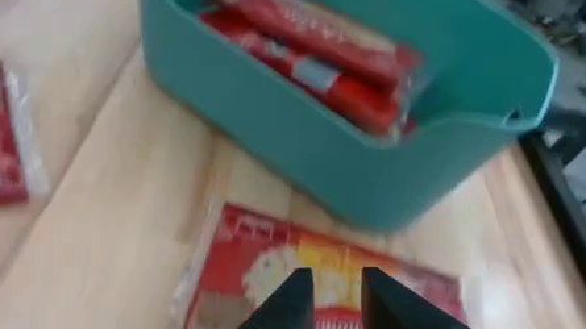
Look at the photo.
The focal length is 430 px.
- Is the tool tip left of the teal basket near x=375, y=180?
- yes
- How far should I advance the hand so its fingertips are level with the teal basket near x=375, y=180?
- approximately 5.7in
